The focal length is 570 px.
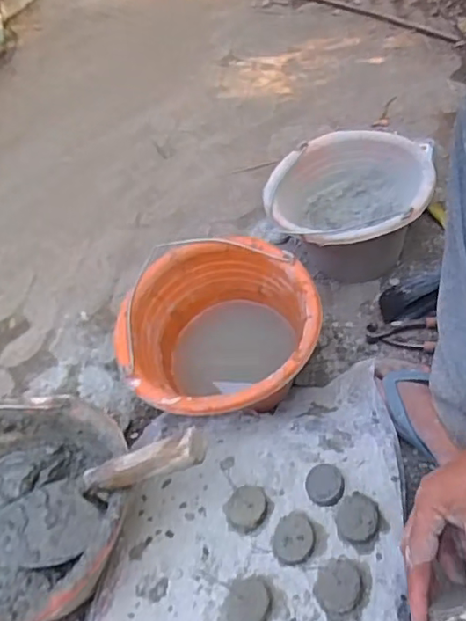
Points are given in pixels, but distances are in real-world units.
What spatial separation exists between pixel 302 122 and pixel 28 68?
0.80 m

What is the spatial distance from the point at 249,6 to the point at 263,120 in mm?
582

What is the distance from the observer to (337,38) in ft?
4.57

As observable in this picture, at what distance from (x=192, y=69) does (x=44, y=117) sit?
359 millimetres

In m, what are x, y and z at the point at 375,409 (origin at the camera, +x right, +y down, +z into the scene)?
(0.190, 0.123, 0.730)

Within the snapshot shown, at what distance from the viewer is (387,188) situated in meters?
0.93

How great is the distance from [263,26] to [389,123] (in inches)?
22.90

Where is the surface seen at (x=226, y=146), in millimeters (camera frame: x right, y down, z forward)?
(-4, -363, 1234)

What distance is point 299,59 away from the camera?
4.545 feet

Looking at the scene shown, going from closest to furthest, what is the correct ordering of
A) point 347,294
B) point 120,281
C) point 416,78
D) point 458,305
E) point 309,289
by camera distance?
point 458,305, point 309,289, point 347,294, point 120,281, point 416,78

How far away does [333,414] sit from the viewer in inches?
30.55

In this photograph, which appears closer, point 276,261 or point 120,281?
point 276,261

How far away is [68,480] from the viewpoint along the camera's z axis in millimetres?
732

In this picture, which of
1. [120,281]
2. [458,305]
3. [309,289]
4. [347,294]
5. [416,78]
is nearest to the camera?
[458,305]

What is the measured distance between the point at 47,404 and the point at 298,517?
12.25 inches

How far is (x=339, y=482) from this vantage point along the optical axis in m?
0.66

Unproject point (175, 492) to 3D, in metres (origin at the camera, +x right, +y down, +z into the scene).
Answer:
(-0.055, 0.204, 0.723)

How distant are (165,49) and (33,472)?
1137 millimetres

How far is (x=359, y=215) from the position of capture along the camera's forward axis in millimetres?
961

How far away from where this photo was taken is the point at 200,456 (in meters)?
0.61

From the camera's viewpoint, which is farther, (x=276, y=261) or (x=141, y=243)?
(x=141, y=243)

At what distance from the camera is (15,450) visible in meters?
0.77

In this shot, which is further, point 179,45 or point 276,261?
point 179,45
